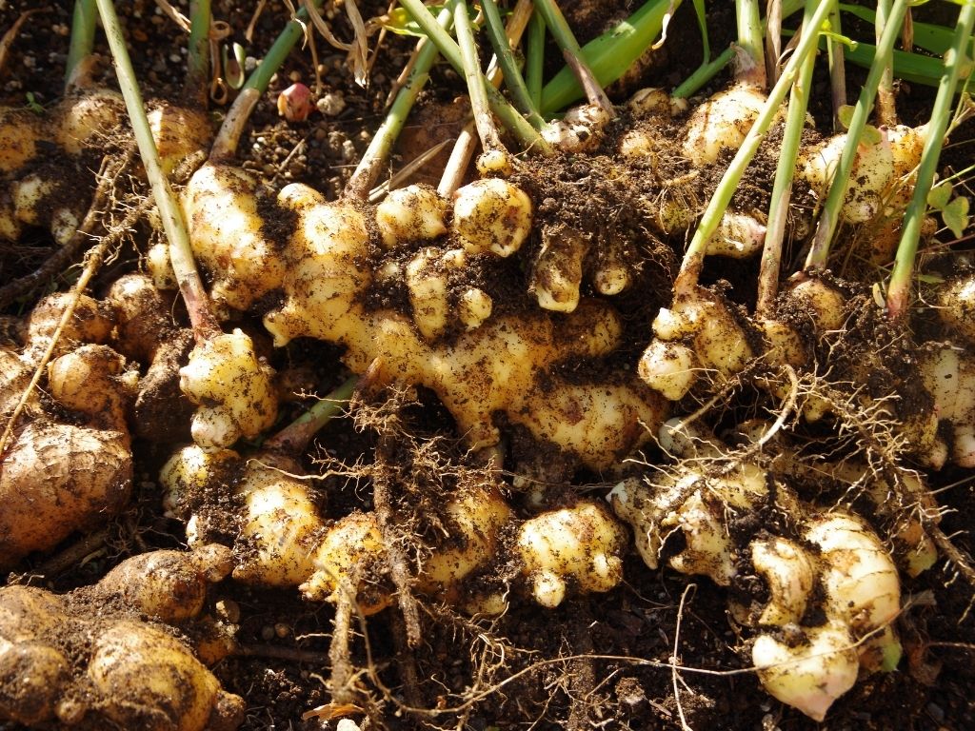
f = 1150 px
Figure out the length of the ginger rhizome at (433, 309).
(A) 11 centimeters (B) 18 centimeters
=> (B) 18 centimeters
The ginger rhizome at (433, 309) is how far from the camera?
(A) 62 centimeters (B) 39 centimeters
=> (B) 39 centimeters
